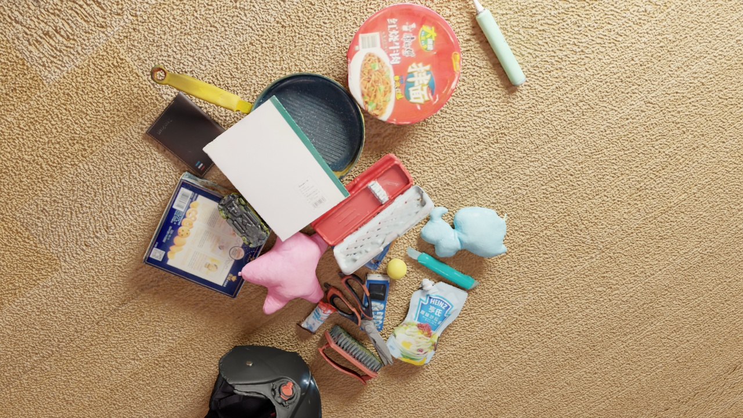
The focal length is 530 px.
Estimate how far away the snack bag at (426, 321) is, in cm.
110.8
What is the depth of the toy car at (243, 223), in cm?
92.8
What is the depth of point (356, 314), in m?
1.067
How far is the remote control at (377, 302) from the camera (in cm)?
108.1
